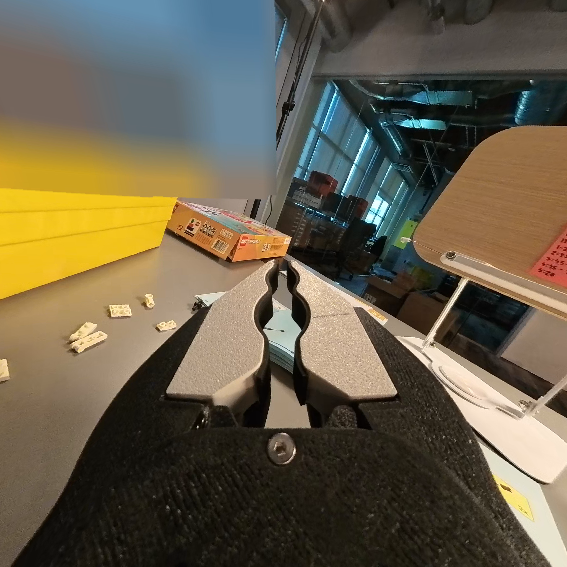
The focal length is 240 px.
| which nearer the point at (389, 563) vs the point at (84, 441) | the point at (389, 563) |
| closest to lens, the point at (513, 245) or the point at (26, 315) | the point at (26, 315) |
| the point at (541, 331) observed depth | 283 centimetres |
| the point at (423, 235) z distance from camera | 39 centimetres |
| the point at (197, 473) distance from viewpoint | 5 centimetres |
